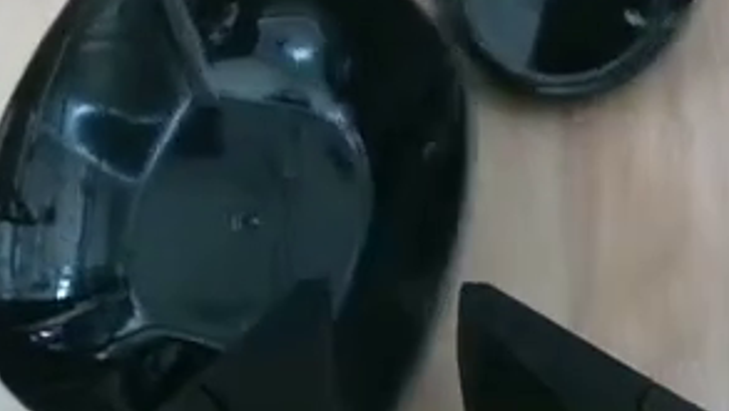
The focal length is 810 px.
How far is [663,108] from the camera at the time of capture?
0.487 ft

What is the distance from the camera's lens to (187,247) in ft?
0.463

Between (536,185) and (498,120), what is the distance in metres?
0.015

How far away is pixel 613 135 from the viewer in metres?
0.149

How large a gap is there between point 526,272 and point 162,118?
7.0 cm

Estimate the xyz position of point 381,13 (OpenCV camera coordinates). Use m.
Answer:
(0.003, -0.033, 0.140)

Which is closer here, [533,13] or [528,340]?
[528,340]

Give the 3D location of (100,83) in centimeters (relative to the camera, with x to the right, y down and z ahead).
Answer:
(-4.6, -2.1, 13.7)

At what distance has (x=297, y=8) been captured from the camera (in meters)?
0.143

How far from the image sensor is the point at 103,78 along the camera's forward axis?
0.137m

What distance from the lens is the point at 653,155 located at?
14.6cm

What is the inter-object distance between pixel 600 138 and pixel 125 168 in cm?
8.6

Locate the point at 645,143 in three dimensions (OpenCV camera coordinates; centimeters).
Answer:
(5.0, -1.1, 14.7)

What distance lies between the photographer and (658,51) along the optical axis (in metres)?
0.146

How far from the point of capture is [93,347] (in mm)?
131

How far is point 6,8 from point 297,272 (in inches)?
4.06

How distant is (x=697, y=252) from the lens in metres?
0.139

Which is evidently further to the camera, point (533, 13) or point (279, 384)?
point (533, 13)

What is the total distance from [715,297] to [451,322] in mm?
43

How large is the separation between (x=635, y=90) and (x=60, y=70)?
0.103 m
